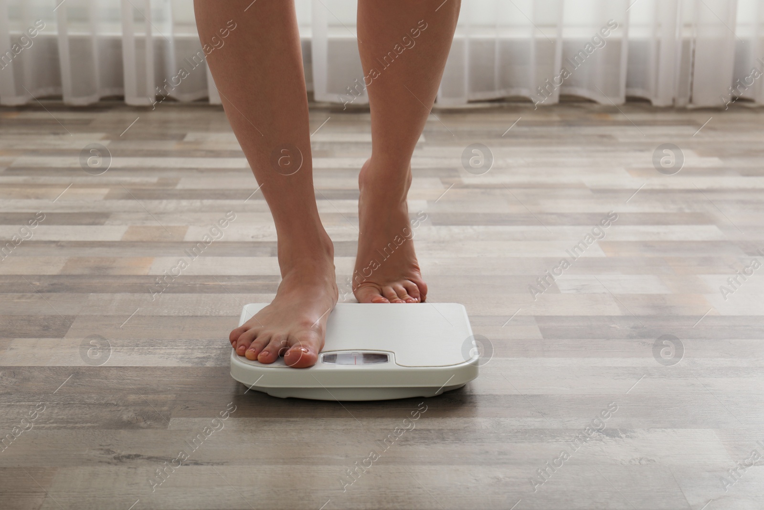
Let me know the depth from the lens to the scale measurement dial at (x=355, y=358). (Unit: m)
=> 1.168 m
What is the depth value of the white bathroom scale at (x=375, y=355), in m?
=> 1.172 m
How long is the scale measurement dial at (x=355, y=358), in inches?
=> 2.9 in
